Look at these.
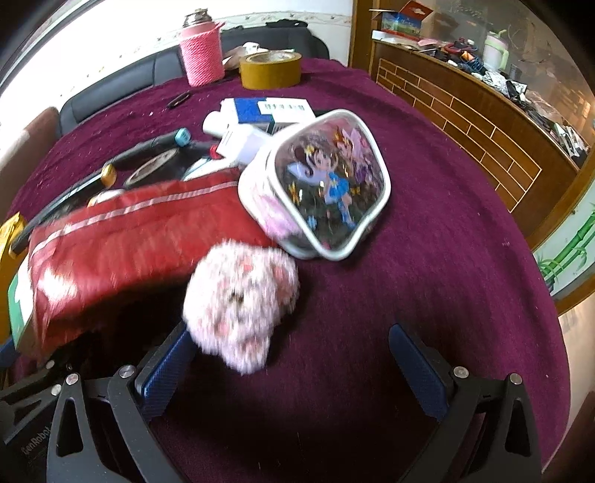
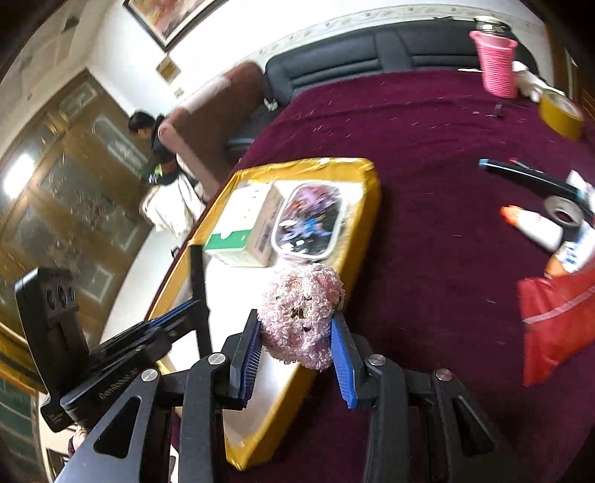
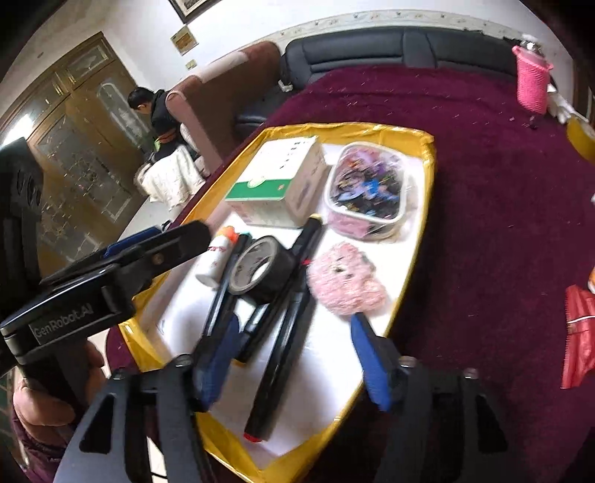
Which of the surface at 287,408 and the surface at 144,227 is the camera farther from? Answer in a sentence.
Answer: Out of the surface at 287,408 and the surface at 144,227, the one further from the camera is the surface at 144,227.
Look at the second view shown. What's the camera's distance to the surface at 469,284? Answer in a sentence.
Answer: The estimated depth of the surface at 469,284 from the camera is 0.155 metres.
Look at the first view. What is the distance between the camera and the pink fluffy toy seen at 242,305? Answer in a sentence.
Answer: The estimated depth of the pink fluffy toy seen at 242,305 from the camera is 0.092 metres.
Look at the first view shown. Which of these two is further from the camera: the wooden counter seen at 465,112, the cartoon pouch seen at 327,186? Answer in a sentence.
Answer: Given the wooden counter seen at 465,112 and the cartoon pouch seen at 327,186, the farther one from the lens is the wooden counter.
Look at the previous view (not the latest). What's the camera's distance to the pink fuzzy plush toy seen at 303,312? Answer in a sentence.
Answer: As far as I can tell, the pink fuzzy plush toy seen at 303,312 is 0.112 metres from the camera.
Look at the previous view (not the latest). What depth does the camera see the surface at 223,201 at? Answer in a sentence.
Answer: The estimated depth of the surface at 223,201 from the camera is 0.331 metres.
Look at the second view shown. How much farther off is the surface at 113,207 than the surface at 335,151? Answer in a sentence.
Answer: Compared with the surface at 335,151, the surface at 113,207 is farther from the lens by 1.844 metres.
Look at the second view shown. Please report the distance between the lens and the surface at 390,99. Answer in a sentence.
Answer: In camera coordinates, the surface at 390,99 has a depth of 0.359 metres.
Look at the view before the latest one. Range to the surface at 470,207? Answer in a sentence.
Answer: The surface at 470,207 lies at roughly 0.186 metres from the camera.
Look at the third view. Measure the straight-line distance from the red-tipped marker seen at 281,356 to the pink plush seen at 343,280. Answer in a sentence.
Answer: The distance of the red-tipped marker seen at 281,356 from the pink plush seen at 343,280 is about 0.067 metres.
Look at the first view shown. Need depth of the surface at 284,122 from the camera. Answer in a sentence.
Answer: Looking through the camera, the surface at 284,122 is about 0.159 metres away.
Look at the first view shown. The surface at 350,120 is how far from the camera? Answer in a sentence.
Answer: Seen from the camera, the surface at 350,120 lies at a depth of 0.130 metres.
